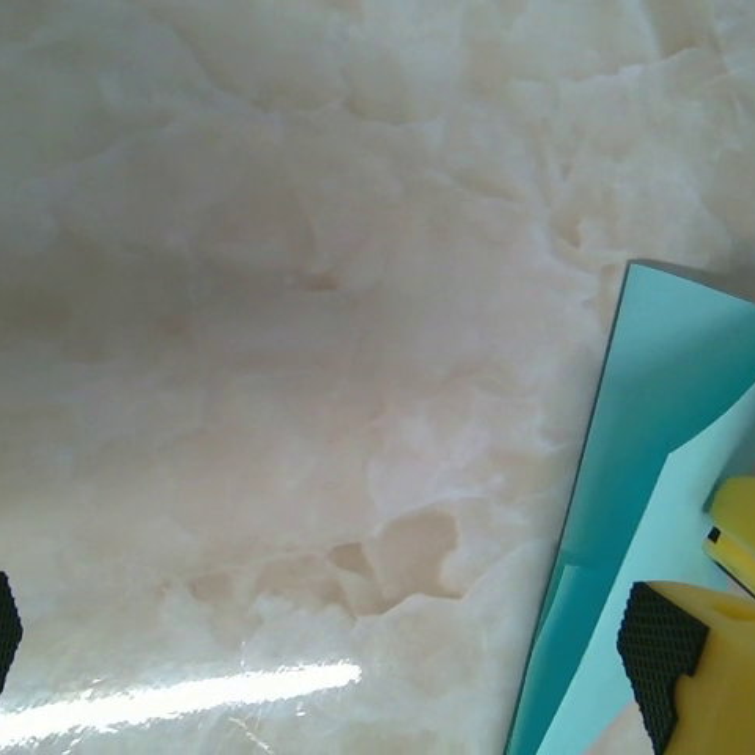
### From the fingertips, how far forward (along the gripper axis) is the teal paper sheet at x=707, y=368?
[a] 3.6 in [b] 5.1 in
[b]

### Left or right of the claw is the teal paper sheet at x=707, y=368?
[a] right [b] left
[a]

